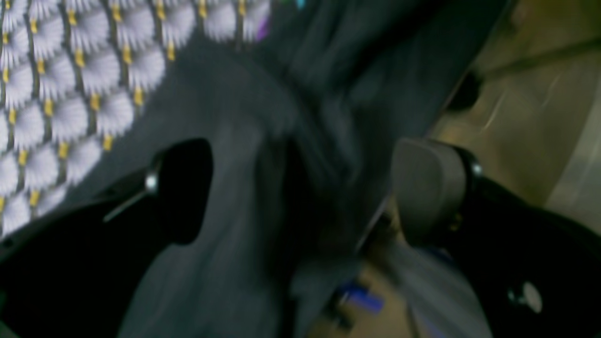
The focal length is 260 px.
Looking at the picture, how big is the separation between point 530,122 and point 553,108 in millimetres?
102

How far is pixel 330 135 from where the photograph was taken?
175mm

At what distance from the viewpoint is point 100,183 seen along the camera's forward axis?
0.16 m

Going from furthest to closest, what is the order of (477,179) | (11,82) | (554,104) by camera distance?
(554,104)
(11,82)
(477,179)

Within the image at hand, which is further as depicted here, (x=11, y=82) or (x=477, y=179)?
(x=11, y=82)

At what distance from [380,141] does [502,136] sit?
118.7cm

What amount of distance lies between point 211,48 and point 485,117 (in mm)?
1217

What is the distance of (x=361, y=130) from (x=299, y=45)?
72 millimetres

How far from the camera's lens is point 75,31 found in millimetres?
162

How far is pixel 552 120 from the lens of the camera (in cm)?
105.2

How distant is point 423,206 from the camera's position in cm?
7.6

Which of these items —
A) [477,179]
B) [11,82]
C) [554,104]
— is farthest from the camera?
[554,104]

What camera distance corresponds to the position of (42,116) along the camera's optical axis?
0.533 feet

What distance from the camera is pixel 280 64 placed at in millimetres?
169

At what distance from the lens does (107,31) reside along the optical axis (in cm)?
16.5

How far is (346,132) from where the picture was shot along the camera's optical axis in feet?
0.59

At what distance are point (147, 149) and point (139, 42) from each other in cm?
7.4

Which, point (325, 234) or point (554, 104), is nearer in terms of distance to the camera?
point (325, 234)

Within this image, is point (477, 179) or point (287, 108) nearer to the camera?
point (477, 179)

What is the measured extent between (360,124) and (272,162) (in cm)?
7.2

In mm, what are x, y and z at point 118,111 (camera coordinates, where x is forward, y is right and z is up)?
(169, -124, 40)

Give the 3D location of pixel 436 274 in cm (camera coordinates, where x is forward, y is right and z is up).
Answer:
(27.3, 14.2, -11.1)

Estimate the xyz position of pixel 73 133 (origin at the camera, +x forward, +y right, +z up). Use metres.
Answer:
(0.166, -0.152, 0.025)
